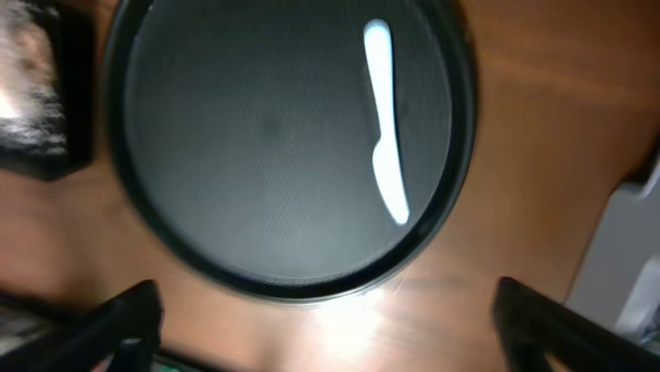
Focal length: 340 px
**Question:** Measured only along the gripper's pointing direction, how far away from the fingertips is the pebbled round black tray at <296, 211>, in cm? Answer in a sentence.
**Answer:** Counting only the direction the gripper points, the pebbled round black tray at <296, 211> is ahead of the jaw tips by 22.6 centimeters.

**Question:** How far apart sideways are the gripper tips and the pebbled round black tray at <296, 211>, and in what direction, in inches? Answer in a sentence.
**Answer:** Lining my fingers up with the pebbled round black tray at <296, 211> takes a sideways move of 1.3 inches left.

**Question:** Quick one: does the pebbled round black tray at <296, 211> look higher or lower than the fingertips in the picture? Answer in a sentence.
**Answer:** The pebbled round black tray at <296, 211> is higher in the picture.

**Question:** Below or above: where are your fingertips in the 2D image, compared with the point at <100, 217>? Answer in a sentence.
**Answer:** The fingertips appear below the point at <100, 217> in the 2D image.

